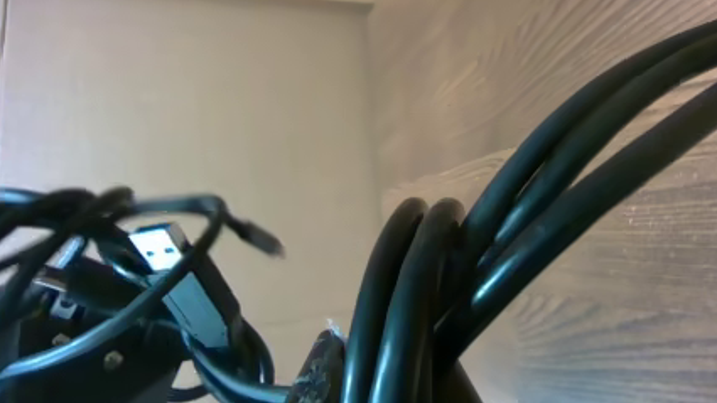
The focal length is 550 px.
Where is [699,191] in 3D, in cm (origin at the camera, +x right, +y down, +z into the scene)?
(23.2, -0.6, 35.3)

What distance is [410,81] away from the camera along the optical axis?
34.93 inches

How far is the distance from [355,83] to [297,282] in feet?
1.359

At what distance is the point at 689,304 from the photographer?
1.208 feet

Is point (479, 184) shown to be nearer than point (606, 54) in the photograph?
No

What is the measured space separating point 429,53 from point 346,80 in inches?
13.61

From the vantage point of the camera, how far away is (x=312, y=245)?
106.3cm

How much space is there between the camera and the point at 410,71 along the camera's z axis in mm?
885

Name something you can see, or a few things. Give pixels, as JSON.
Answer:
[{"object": "silver plug", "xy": [161, 247]}]

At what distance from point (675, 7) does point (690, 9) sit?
1.4 centimetres

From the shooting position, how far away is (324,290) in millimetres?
1059

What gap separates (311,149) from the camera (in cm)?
108.4

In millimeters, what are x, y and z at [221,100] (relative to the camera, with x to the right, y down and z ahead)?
(-255, -193, 1049)

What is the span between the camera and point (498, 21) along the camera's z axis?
600 mm

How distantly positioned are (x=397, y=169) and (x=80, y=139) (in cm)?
54.8

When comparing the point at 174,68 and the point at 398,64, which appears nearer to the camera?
the point at 398,64

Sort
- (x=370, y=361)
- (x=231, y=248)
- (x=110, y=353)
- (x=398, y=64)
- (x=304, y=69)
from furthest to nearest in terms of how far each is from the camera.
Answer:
(x=304, y=69), (x=231, y=248), (x=398, y=64), (x=110, y=353), (x=370, y=361)

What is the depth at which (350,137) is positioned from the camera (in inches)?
43.61
